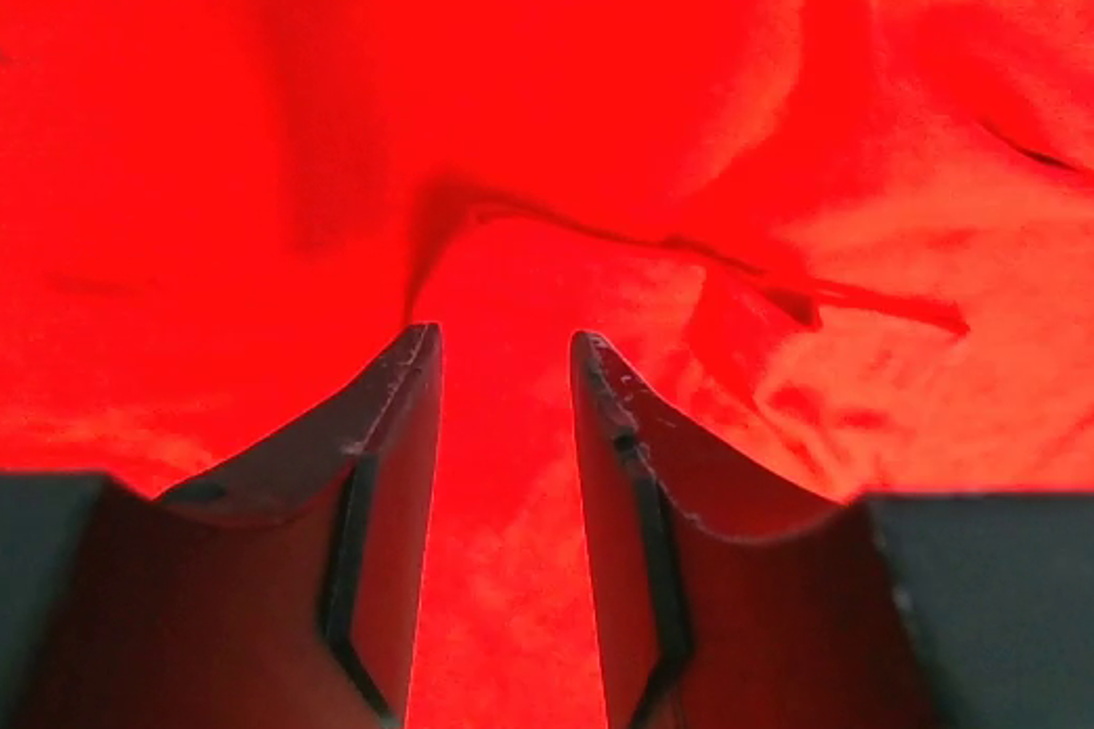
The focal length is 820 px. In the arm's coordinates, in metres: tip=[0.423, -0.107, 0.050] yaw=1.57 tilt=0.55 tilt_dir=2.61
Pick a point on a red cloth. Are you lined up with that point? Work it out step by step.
Red cloth: pixel (749, 61)
Spot straight below the gripper: (467, 287)
Error right in the picture ≈ 0.063 m
Error up in the picture ≈ 0.045 m
Picture right, in the arm's axes = (cos(yaw), sin(yaw)) = (cos(1.57), sin(1.57)) = (0.001, 1.000)
Picture up, in the arm's axes = (-sin(yaw), cos(yaw)) = (-1.000, 0.001)
Move = error right * picture right + error up * picture up = 0.063 * (0.001, 1.000) + 0.045 * (-1.000, 0.001) = (-0.045, 0.063) m
Goal = tip + move = (0.423, -0.107) + (-0.045, 0.063) = (0.378, -0.044) m
Distance to move = sqrt((-0.045)^2 + 0.063^2) = 0.077 m
Lined up (within 0.02 m)? 0.077 >= 0.02, so no
